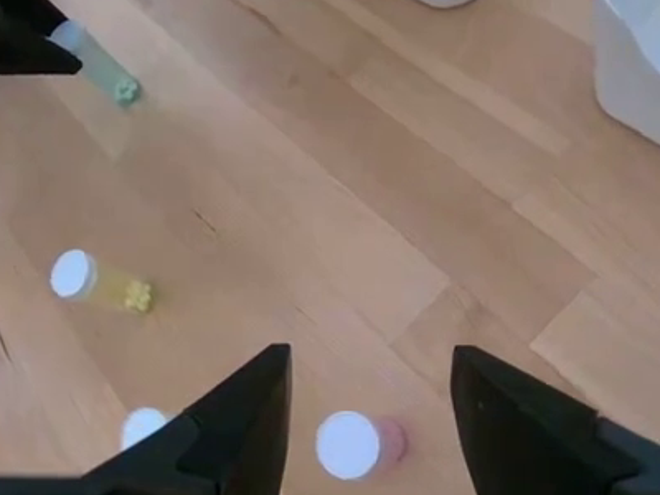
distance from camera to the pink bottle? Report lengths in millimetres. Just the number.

209

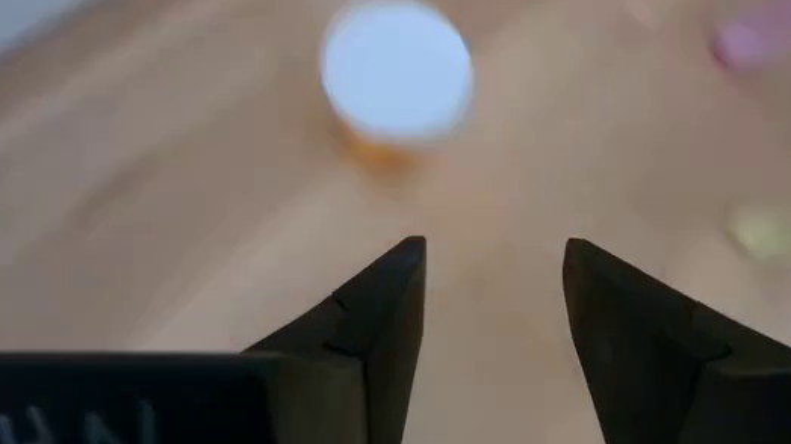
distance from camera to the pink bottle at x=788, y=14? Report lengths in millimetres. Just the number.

211

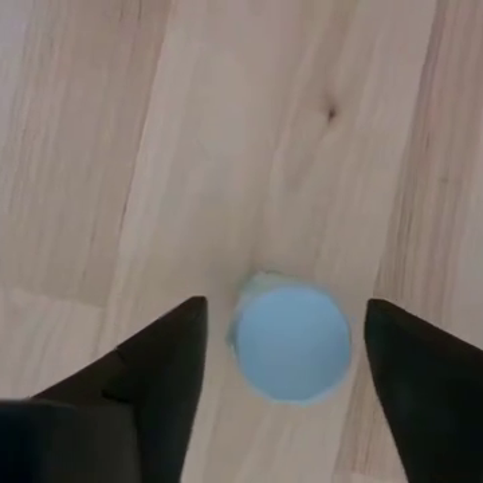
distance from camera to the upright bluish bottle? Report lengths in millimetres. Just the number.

98

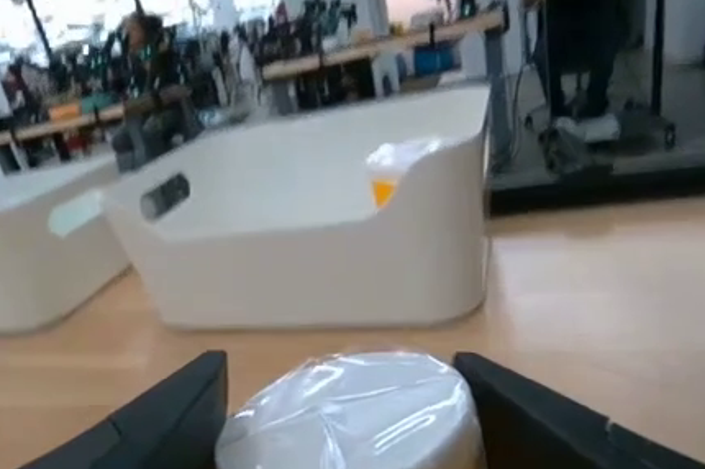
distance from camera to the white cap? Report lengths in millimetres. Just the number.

86

